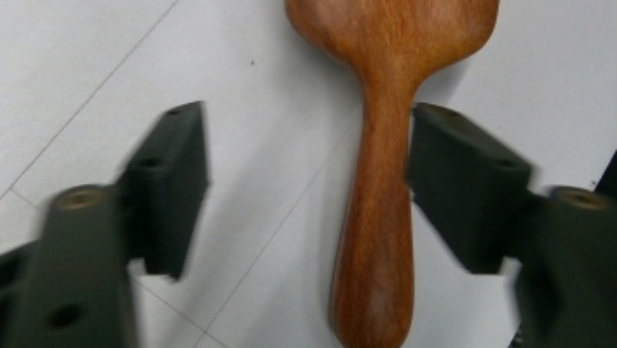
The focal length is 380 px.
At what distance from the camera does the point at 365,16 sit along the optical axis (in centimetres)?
13.2

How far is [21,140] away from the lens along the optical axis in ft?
0.460

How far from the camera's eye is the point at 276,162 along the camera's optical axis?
0.518ft

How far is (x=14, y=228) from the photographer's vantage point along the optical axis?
0.446ft

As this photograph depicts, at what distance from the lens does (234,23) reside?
162 mm

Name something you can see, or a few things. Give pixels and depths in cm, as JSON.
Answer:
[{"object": "brush handle", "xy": [377, 227], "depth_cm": 13.7}]

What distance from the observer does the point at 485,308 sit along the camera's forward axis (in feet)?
0.546

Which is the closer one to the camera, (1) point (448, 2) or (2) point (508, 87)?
(1) point (448, 2)

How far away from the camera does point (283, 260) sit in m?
0.153

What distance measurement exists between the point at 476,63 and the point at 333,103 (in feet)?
0.237

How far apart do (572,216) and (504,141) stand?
114 mm

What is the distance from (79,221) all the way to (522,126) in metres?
0.184

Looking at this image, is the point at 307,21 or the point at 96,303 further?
the point at 307,21

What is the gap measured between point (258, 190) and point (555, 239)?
4.21 inches

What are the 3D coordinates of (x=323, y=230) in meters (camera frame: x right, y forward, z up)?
(0.006, 0.158, -0.023)

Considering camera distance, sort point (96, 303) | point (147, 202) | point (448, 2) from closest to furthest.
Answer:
point (96, 303) → point (147, 202) → point (448, 2)

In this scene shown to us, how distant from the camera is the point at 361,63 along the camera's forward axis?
0.445 feet

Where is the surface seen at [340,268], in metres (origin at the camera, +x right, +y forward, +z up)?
(0.012, 0.144, -0.036)
